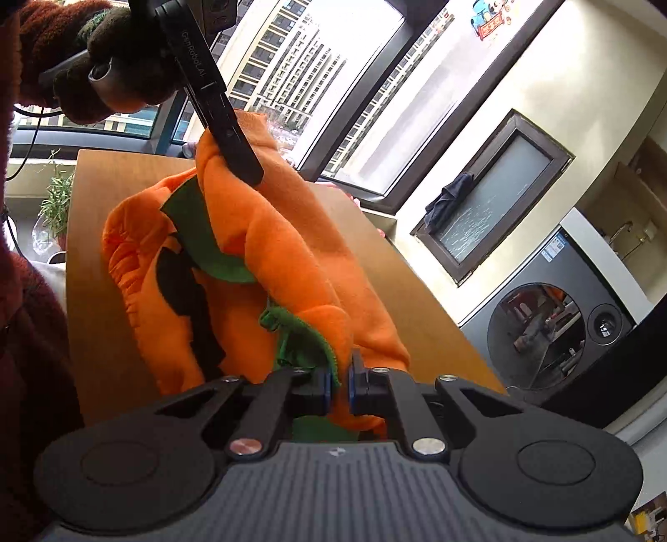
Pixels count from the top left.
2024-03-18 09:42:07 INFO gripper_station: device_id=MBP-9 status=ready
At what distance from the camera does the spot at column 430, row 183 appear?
66.3 inches

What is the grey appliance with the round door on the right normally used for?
Washing or drying laundry

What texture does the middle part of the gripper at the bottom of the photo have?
Narrow parallel ridges

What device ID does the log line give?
MBP-9

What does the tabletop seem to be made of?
It seems to be made of wood or a wood-look board.

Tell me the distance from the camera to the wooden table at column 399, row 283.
19.6 inches

